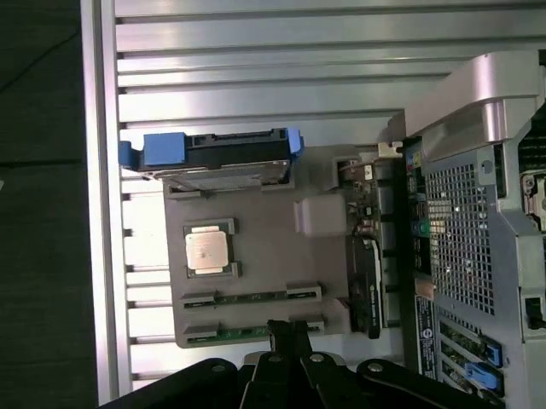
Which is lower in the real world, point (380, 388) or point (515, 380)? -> point (515, 380)
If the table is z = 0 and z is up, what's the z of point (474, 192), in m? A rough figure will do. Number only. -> 0.12
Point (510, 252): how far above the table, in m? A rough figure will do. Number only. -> 0.16
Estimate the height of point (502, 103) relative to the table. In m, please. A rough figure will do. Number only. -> 0.16
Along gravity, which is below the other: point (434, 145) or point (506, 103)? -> point (434, 145)
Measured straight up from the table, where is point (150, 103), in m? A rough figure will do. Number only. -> 0.00
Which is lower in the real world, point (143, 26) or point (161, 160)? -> point (143, 26)
